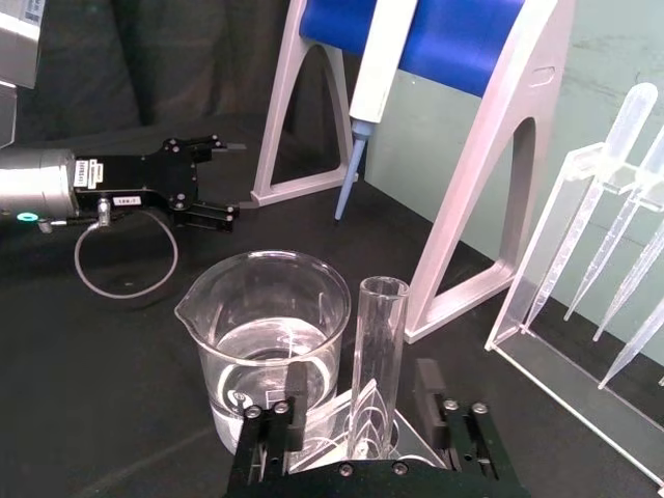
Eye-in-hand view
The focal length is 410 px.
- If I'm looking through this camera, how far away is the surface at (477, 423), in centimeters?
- Roughly 13.2 cm
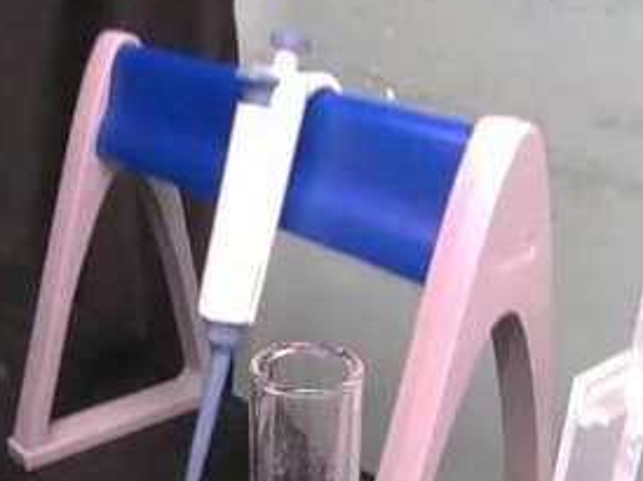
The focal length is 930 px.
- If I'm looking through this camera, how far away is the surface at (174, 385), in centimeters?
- Roughly 69.3 cm
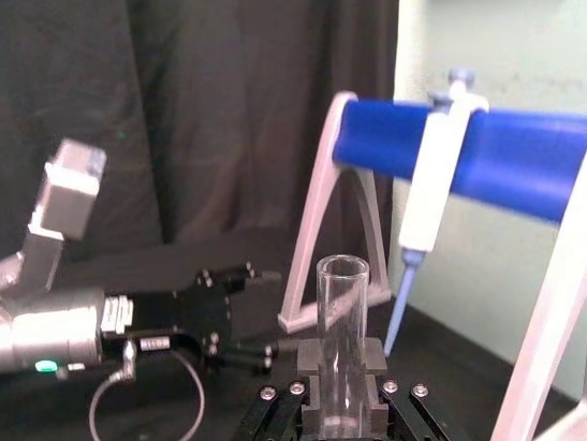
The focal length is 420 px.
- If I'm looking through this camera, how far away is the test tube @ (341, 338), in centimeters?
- Roughly 14.0 cm
